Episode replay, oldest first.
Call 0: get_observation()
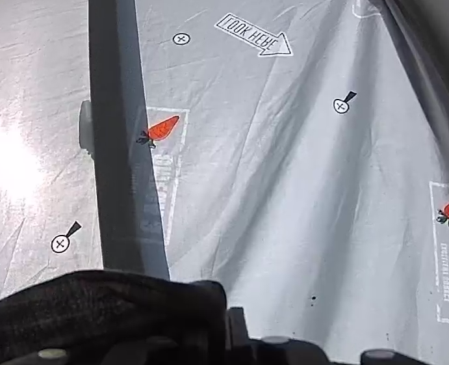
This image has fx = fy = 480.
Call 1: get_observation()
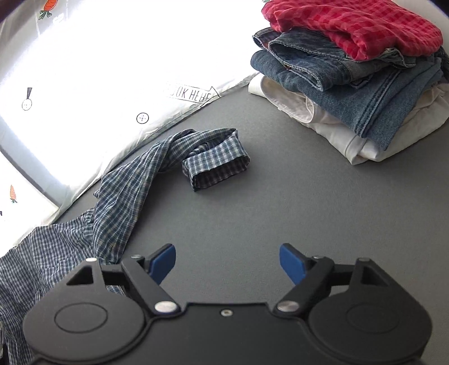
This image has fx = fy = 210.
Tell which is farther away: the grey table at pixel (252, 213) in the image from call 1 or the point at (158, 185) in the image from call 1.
the point at (158, 185) in the image from call 1
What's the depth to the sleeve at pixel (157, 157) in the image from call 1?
approximately 0.314m
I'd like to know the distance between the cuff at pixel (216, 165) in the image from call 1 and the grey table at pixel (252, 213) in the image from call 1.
approximately 0.080m
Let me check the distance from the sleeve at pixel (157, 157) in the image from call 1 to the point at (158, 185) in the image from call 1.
approximately 0.056m
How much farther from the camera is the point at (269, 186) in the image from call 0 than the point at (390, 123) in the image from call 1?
0.544m
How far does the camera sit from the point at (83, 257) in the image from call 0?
approximately 0.660m
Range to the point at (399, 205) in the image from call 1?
approximately 0.178m
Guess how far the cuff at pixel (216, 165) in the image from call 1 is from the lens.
approximately 0.276m
